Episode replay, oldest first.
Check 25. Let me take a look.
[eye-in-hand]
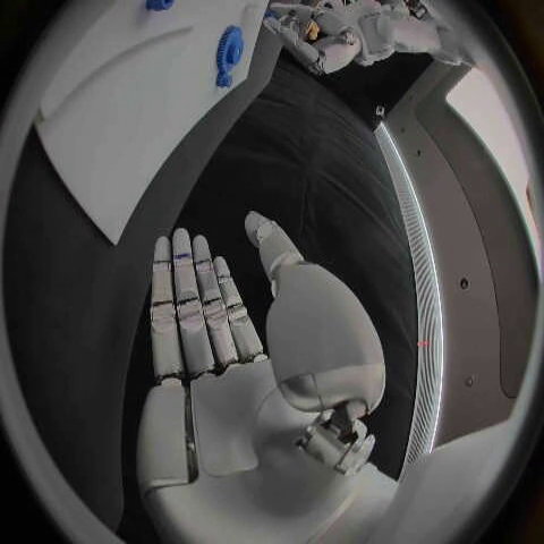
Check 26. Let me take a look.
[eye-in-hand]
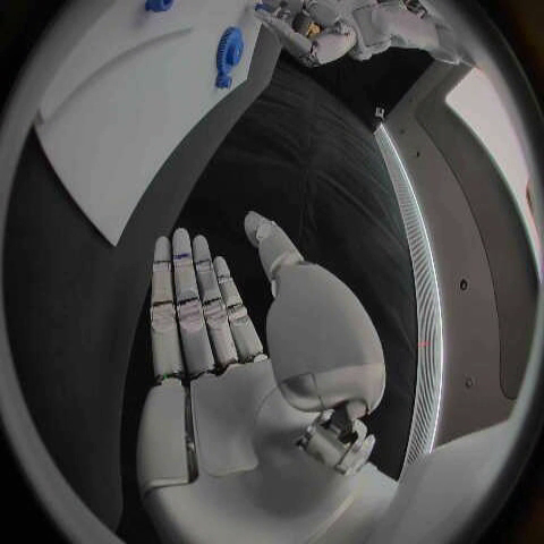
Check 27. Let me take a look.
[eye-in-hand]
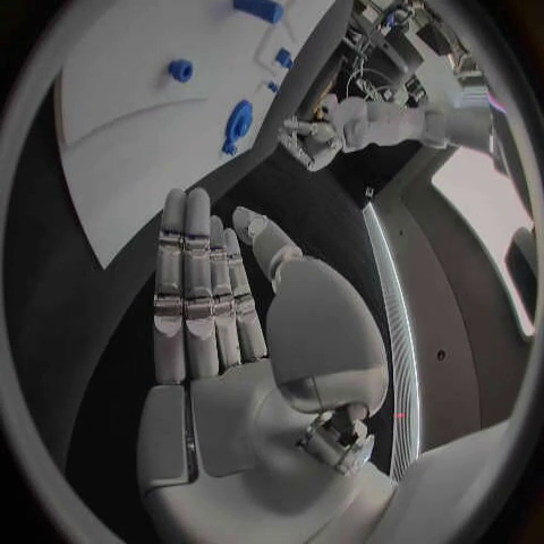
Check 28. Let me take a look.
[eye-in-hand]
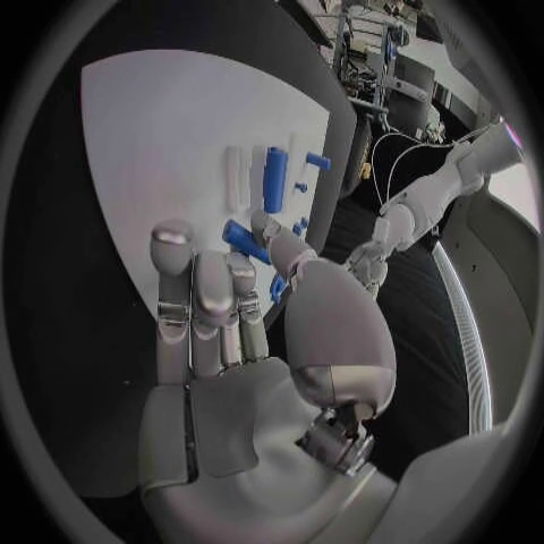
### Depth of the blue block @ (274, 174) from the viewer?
That's 15 centimetres.

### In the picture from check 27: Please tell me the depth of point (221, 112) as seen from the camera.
That's 16 centimetres.

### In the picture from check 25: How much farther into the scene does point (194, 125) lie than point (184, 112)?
4 centimetres, approximately.

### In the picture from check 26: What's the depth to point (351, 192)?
101 centimetres from the camera.

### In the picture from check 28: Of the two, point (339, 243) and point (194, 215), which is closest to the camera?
Closer: point (194, 215)

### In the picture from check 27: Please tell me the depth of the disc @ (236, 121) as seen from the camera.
Approximately 19 centimetres.

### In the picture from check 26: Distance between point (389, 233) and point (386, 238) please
That's roughly 13 centimetres.

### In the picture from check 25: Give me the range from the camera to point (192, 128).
Approximately 17 centimetres.

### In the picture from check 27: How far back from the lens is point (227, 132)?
About 20 centimetres.

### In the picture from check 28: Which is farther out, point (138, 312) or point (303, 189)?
The farther one is point (303, 189).

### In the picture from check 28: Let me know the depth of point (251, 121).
It's roughly 13 centimetres from the lens.

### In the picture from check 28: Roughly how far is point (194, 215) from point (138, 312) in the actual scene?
About 9 centimetres, straight-line.

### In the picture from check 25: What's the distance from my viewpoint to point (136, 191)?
Close to 11 centimetres.

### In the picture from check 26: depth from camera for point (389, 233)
I'd estimate 110 centimetres.

